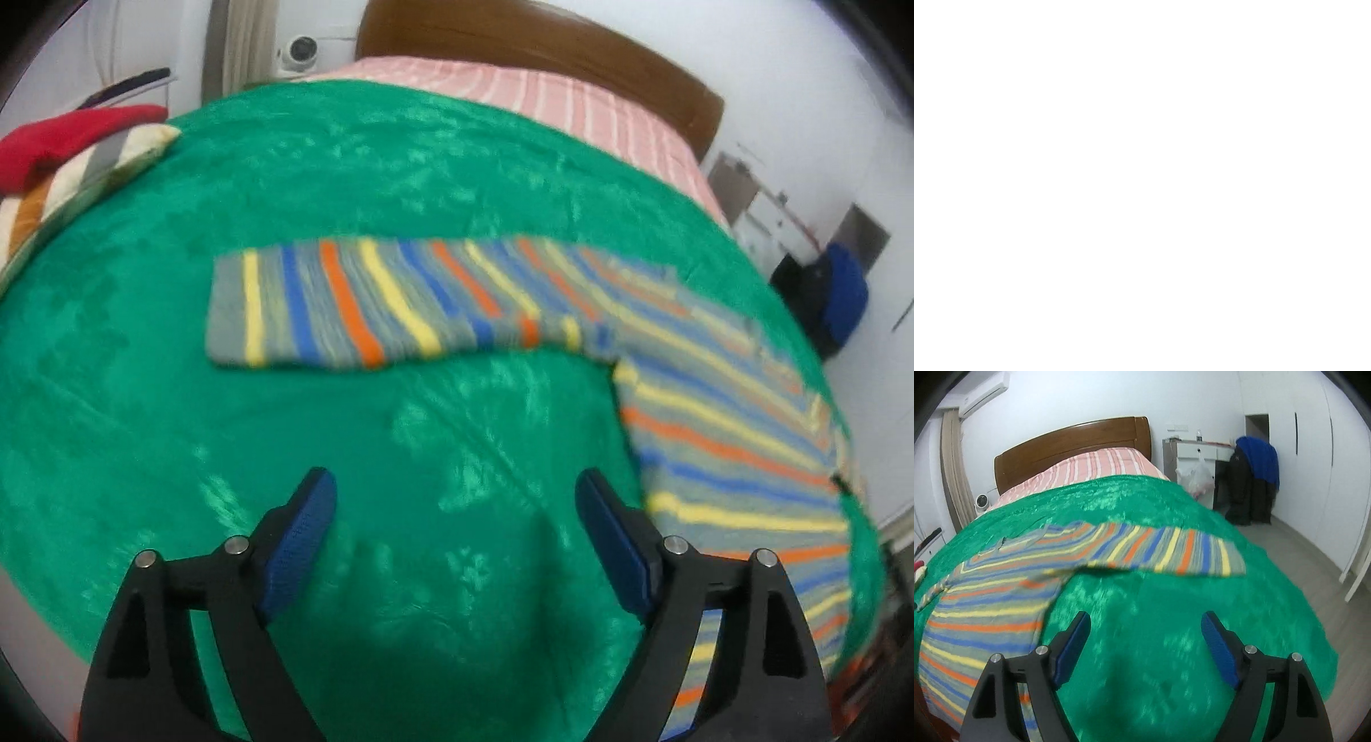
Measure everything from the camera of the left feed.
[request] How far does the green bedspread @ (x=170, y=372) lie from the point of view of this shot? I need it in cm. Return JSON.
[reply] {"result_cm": 13.3}
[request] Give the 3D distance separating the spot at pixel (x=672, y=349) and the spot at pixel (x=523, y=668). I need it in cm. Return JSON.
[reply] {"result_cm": 24.1}
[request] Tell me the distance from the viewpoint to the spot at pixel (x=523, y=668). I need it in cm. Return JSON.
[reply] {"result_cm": 10.2}
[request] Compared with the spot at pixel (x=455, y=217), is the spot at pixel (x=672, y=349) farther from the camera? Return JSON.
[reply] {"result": false}
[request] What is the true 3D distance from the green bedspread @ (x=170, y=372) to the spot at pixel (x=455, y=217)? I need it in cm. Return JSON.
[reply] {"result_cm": 23.9}
